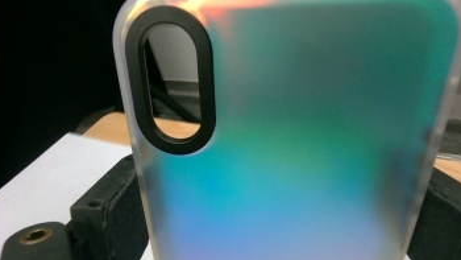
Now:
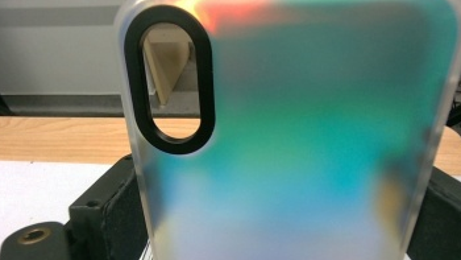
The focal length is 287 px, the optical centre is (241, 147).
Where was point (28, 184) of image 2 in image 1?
hidden
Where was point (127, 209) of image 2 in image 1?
on the gripper
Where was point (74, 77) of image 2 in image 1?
hidden
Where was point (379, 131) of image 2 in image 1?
moved
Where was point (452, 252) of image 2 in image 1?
on the gripper
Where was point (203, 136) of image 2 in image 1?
on the gripper
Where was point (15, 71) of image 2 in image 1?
[172, 62]
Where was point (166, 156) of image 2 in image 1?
on the gripper
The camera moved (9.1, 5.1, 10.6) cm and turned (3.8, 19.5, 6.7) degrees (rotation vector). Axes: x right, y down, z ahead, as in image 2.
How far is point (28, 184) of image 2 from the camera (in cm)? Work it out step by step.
Same point in image 1: hidden, so can't triangulate
Depth by eye ≈ 23.5 cm
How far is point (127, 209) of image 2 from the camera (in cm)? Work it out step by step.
Same point in image 1: it moves with the camera, so can't triangulate
Depth by eye ≈ 7.2 cm
